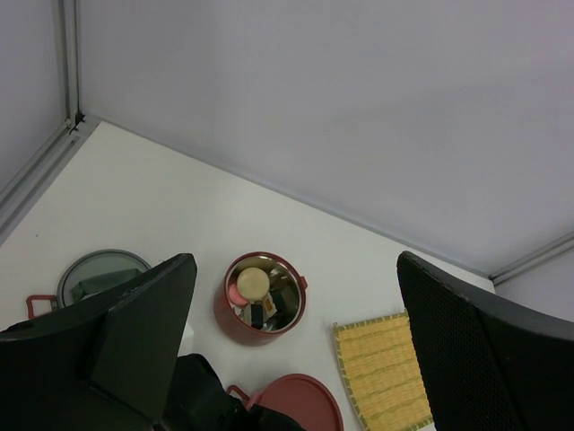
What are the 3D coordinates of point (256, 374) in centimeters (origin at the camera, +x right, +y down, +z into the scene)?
(-5.8, 26.7, 58.7)

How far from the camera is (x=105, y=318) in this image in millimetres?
82

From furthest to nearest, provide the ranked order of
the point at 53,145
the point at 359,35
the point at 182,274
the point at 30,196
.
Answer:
1. the point at 53,145
2. the point at 30,196
3. the point at 359,35
4. the point at 182,274

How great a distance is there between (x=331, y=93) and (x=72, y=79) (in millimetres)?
505

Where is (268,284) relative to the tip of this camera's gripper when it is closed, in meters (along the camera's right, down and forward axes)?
(-0.043, 0.105, 0.488)

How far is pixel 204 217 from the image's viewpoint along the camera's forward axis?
2.358ft

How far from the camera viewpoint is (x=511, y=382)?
70mm

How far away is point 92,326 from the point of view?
78mm

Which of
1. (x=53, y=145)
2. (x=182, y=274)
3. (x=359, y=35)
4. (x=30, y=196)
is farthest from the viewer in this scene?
(x=53, y=145)

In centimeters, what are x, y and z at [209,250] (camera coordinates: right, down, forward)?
(-16.0, 6.8, 68.0)

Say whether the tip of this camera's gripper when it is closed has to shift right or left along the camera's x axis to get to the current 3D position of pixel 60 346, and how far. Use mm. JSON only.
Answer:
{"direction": "left", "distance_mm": 45}

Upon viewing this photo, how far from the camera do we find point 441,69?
58.7 cm

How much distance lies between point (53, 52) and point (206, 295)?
0.505 meters

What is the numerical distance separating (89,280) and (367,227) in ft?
2.081

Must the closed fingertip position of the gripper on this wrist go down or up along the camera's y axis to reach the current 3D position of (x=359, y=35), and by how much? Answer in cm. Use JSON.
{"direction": "up", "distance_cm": 31.0}

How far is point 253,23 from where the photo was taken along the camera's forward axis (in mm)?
569

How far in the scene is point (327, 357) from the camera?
659 millimetres

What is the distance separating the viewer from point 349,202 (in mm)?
863

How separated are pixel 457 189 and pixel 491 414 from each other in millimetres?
792

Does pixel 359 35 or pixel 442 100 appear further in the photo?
pixel 442 100

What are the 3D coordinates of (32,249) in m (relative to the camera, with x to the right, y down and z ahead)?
(-0.412, 0.053, 0.551)

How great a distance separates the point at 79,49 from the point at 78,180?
24.2 centimetres

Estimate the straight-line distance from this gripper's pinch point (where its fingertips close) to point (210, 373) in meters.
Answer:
0.253

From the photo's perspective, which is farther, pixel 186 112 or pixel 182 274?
pixel 186 112

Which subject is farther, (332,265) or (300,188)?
(300,188)

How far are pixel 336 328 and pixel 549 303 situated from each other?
0.610 m

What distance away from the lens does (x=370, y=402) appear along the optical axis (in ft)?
2.090
